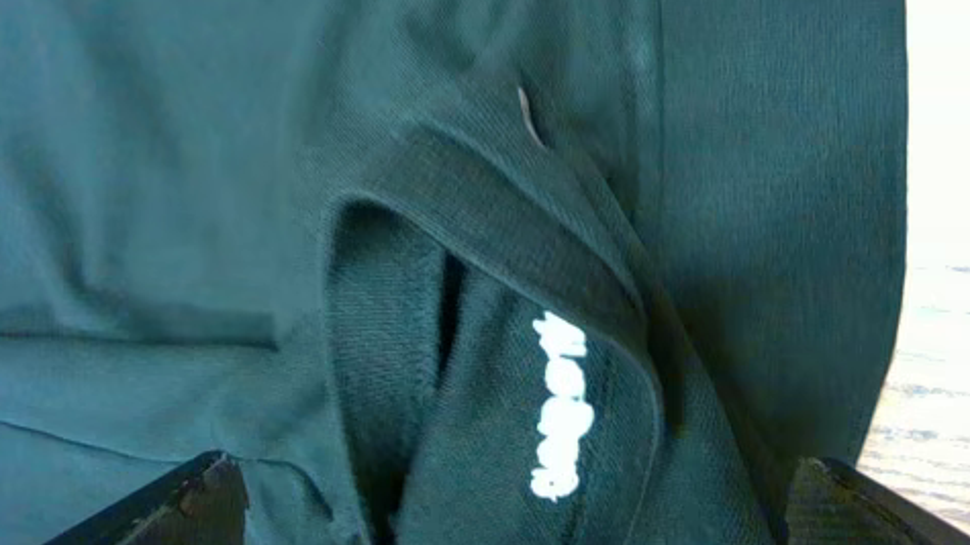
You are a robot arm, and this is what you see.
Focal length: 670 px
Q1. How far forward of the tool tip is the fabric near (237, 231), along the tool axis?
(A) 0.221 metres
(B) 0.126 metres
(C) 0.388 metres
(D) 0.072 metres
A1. B

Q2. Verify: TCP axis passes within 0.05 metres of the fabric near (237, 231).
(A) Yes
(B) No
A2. B

